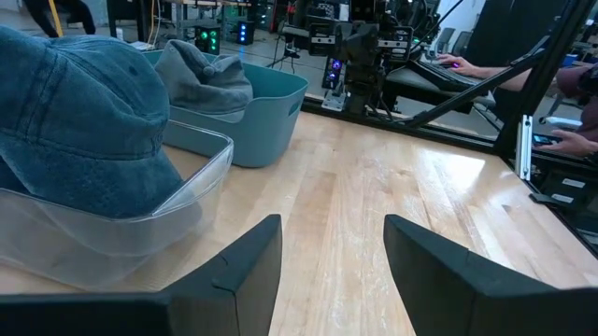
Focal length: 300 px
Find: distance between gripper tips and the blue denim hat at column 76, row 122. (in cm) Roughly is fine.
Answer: about 19 cm
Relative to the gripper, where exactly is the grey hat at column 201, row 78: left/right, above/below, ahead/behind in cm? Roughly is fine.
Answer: left 16 cm; up 3 cm; forward 38 cm
